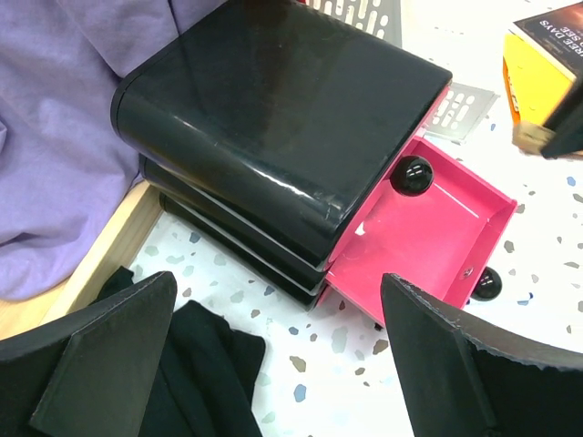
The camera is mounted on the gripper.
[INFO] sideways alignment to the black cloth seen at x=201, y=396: left by 63 mm
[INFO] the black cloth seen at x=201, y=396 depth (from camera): 262 mm
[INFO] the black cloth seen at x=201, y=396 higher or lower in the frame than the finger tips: lower
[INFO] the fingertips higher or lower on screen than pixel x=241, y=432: higher
